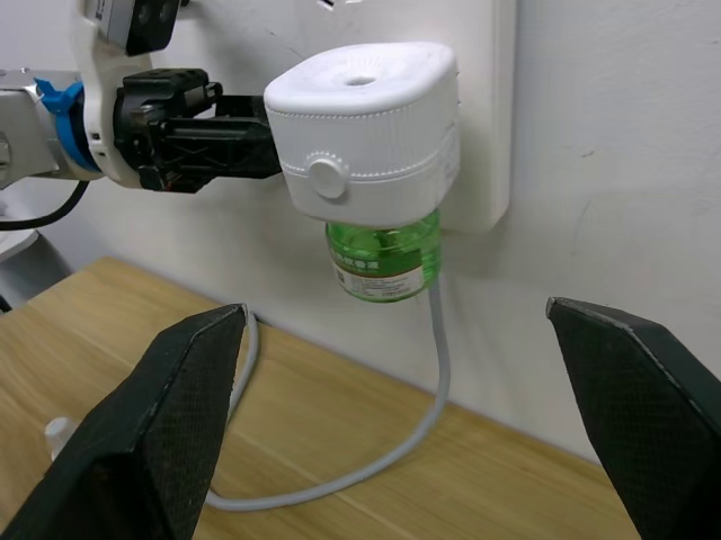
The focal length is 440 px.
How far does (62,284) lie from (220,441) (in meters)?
0.618

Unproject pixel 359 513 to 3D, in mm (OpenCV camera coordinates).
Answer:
(-1, 176, 319)

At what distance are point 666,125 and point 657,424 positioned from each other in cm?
16.0

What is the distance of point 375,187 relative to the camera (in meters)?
0.136

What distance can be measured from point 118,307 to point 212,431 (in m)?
0.517

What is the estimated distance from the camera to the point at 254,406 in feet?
1.304

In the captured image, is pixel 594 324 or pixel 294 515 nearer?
pixel 594 324

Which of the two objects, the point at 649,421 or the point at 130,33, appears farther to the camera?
the point at 130,33

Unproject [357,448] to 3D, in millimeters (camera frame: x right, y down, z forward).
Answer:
(-3, 143, 356)

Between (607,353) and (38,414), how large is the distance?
51.5cm

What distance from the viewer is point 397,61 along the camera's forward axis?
0.144m

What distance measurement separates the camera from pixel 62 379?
17.89 inches

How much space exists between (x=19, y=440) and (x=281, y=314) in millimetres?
266

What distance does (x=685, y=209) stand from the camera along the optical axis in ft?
0.629

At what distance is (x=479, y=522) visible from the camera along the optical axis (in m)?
0.305

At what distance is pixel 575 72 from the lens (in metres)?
0.181

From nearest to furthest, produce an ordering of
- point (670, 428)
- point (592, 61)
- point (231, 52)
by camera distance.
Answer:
point (670, 428) < point (592, 61) < point (231, 52)

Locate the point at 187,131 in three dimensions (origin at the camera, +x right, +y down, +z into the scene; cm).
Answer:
(-8.1, -6.6, 20.5)

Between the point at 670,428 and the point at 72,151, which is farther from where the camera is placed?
the point at 72,151

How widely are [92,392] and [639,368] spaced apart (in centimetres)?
49.5

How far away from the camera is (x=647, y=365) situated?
7.0 centimetres

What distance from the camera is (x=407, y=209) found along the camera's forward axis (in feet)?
0.468

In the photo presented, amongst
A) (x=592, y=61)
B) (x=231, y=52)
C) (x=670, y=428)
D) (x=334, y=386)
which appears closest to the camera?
(x=670, y=428)
